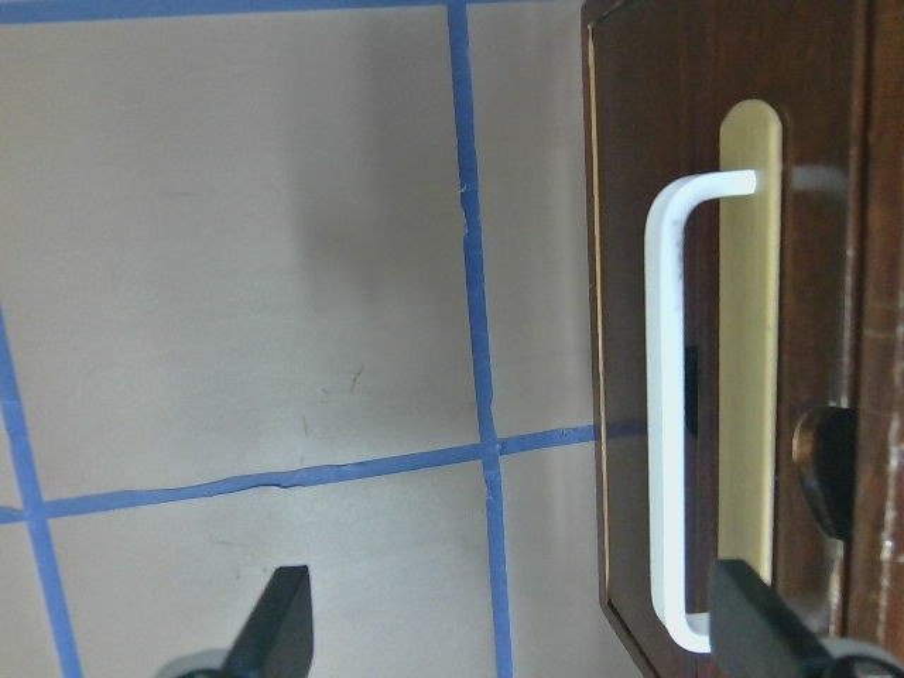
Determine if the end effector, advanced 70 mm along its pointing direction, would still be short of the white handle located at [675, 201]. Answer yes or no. no
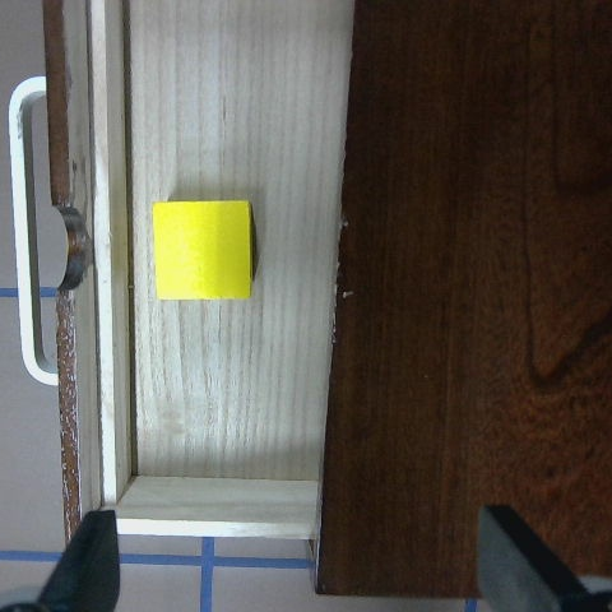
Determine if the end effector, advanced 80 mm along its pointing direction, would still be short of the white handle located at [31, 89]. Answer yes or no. yes
